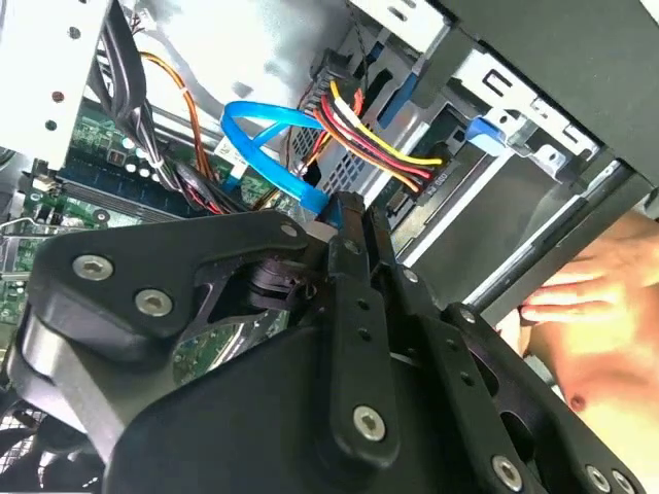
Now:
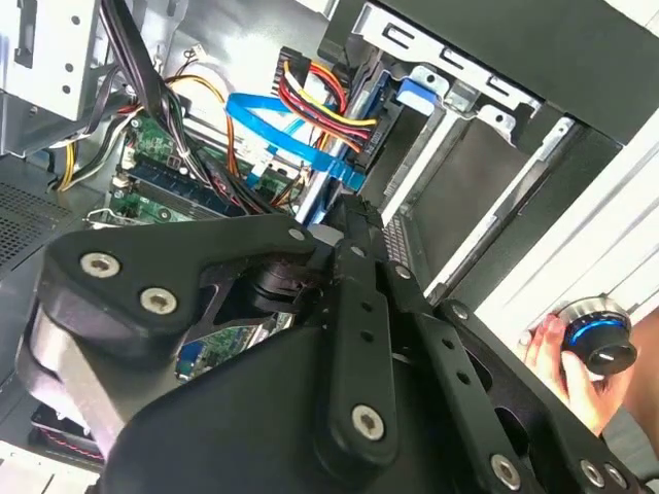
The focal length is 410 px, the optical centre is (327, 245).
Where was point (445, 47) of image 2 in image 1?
[537, 97]
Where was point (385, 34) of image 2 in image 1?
[485, 80]
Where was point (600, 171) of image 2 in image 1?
[631, 207]
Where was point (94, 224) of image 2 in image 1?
[8, 239]
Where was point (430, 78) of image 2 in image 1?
[503, 119]
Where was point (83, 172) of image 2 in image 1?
out of view
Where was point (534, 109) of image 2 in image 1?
[592, 153]
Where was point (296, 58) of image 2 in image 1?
[346, 79]
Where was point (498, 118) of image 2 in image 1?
[551, 157]
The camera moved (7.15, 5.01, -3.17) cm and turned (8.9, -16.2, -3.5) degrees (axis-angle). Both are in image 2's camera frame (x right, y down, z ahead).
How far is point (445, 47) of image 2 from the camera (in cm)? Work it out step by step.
In image 1: (537, 97)
Lens distortion: small
Corrected for the turn = (537, 97) rotated by (-8.9, 16.2, 3.5) degrees = (707, 161)
Disparity in x = 707 - 445 = 262 px
Pixels from centre = 707 - 327 = 380 px
Depth = (focal length × move right - pixels from centre × move ahead) / disparity = (410 × 7.15 - 380 × (-3.17)) / 262 = (2931.5 - (-1204.6)) / 262 = 4136.1 / 262 = 15.8 cm
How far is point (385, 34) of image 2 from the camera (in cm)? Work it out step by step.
In image 1: (485, 80)
Lens distortion: small
Corrected for the turn = (485, 80) rotated by (-8.9, 16.2, 3.5) degrees = (635, 144)
Disparity in x = 635 - 385 = 250 px
Pixels from centre = 635 - 327 = 308 px
Depth = (focal length × move right - pixels from centre × move ahead) / disparity = (410 × 7.15 - 308 × (-3.17)) / 250 = (2931.5 - (-976.36)) / 250 = 3907.86 / 250 = 15.6 cm
